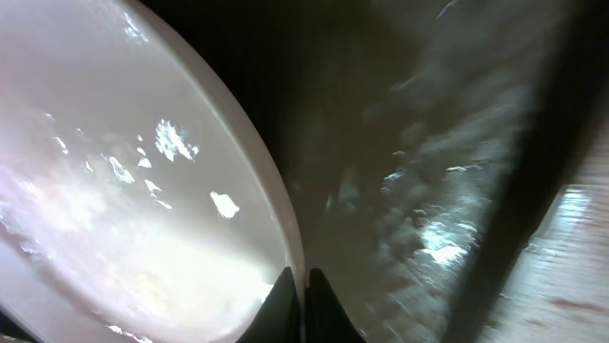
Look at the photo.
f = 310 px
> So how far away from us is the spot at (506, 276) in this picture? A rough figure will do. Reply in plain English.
5 in, roughly.
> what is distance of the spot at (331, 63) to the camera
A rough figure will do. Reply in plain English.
Maybe 4 in.
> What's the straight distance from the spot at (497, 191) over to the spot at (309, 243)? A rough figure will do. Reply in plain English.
That's roughly 3 in.
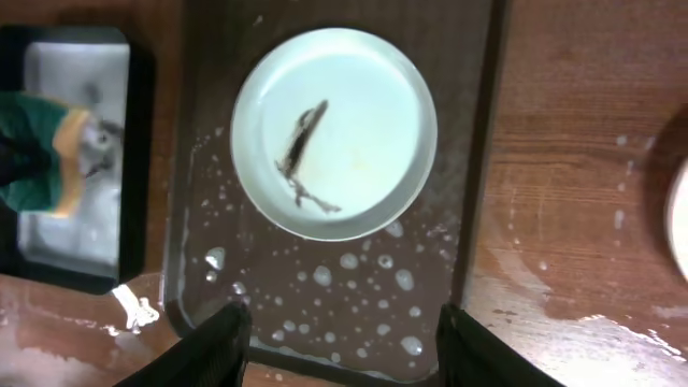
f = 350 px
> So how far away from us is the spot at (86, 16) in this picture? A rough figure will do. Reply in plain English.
16 in, roughly.
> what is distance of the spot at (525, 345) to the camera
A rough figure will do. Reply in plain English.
Maybe 12 in.
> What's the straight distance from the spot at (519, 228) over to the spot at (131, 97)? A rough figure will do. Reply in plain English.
That's roughly 15 in.
